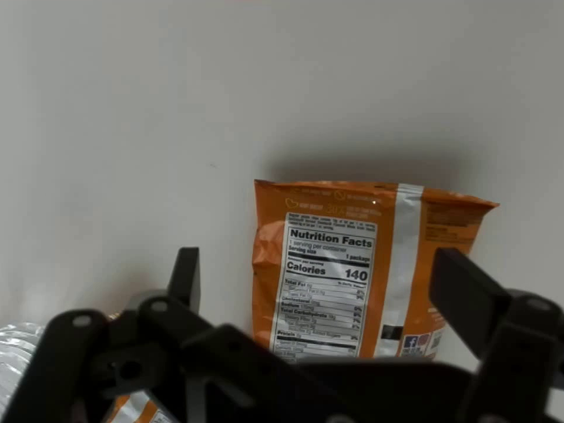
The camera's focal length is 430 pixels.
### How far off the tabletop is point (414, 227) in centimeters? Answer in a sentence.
Point (414, 227) is 3.2 centimetres above the tabletop.

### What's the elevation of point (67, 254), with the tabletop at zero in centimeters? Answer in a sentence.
Point (67, 254) is 0.0 centimetres above the tabletop.

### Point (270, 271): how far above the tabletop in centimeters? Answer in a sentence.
Point (270, 271) is 1.8 centimetres above the tabletop.

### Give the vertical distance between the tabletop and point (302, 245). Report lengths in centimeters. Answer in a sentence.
Measured up from the tabletop, point (302, 245) is at 2.3 centimetres.

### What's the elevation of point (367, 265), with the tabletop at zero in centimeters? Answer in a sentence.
Point (367, 265) is 2.9 centimetres above the tabletop.

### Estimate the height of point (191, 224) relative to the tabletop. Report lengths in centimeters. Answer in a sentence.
Measured up from the tabletop, point (191, 224) is at 0.0 centimetres.

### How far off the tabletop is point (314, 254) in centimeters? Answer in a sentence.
Measured up from the tabletop, point (314, 254) is at 2.4 centimetres.

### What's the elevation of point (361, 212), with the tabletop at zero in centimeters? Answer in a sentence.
Relative to the tabletop, the height of point (361, 212) is 2.6 centimetres.

